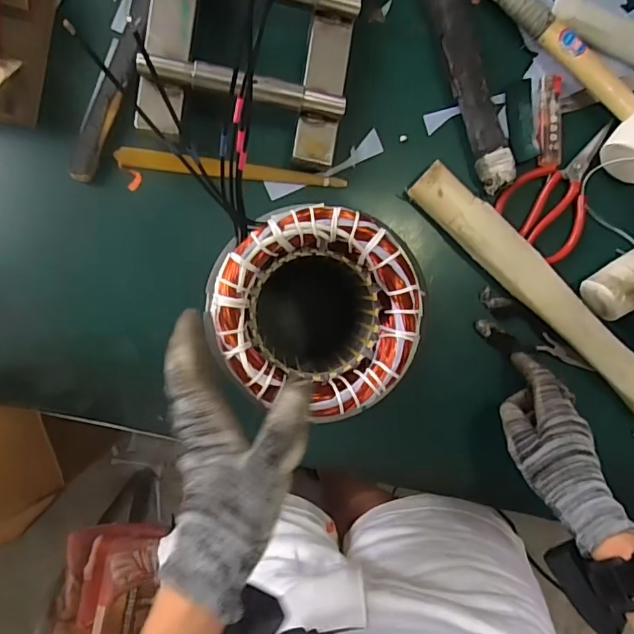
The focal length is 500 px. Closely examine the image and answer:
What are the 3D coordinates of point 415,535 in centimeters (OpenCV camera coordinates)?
(10.3, 22.8, 52.6)

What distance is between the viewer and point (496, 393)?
0.50 m

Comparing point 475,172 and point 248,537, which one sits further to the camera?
point 475,172

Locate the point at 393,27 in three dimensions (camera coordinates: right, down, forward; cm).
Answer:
(7.4, -27.9, 48.5)

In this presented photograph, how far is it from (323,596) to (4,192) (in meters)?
0.45

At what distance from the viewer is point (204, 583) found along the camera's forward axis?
252 mm

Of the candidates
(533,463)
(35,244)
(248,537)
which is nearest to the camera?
(248,537)

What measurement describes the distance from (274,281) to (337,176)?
0.12 metres

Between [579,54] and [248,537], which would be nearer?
[248,537]

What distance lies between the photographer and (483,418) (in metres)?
0.51

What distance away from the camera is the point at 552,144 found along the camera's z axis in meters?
0.49

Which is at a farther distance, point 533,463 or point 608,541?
point 533,463

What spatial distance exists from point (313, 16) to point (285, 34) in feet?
0.10

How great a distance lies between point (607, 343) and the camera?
48.3cm

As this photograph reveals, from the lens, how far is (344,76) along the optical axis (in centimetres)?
46.2

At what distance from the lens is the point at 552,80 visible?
1.607 ft

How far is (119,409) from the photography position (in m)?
0.48

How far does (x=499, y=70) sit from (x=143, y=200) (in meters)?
0.37

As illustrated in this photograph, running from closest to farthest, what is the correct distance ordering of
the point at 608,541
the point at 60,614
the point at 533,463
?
the point at 608,541
the point at 533,463
the point at 60,614

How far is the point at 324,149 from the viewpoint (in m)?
0.46

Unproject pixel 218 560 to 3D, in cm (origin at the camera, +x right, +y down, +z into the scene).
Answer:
(-5.0, 12.4, 25.6)

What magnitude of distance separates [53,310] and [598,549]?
505 millimetres

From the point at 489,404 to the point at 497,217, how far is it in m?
0.18
